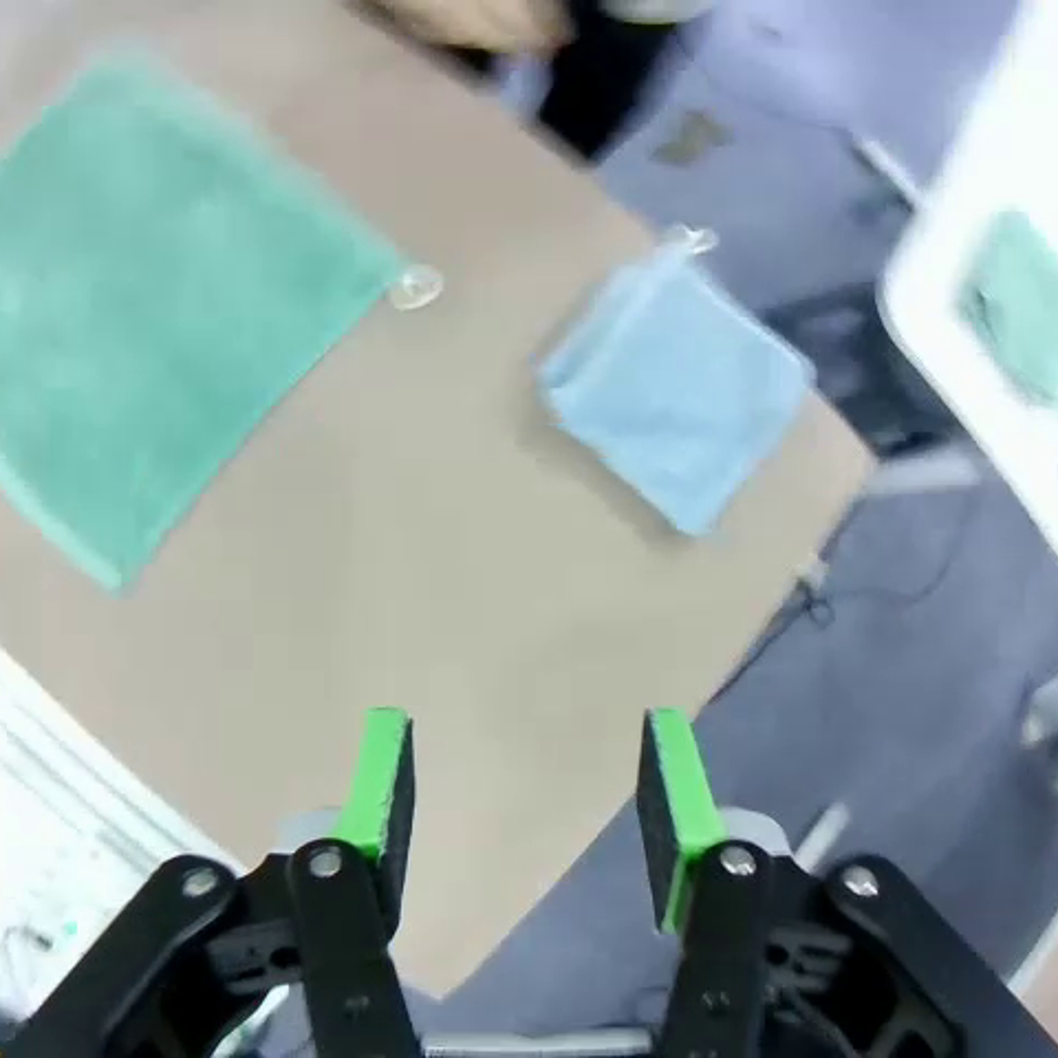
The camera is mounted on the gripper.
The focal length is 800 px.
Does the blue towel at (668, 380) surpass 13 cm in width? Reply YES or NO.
YES
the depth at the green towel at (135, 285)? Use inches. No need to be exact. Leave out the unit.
21
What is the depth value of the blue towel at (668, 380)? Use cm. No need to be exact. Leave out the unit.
60
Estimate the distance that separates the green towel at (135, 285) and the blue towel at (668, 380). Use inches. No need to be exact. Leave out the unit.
16
